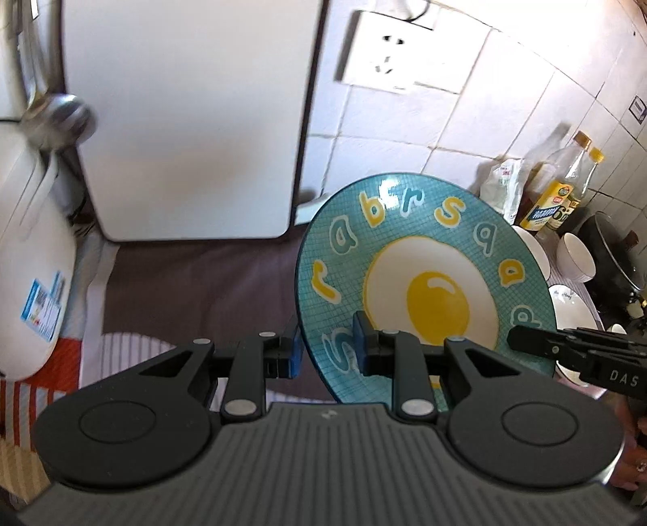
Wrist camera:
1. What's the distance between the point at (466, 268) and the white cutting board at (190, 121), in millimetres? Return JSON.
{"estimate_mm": 283}
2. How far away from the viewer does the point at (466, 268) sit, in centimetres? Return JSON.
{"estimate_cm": 20.4}
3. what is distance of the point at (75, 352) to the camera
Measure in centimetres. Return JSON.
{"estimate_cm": 24.9}
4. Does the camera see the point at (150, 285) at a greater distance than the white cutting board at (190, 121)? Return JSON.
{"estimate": true}
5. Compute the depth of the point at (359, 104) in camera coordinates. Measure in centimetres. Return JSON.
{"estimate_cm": 33.4}
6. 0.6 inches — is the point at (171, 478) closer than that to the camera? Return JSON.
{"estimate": false}
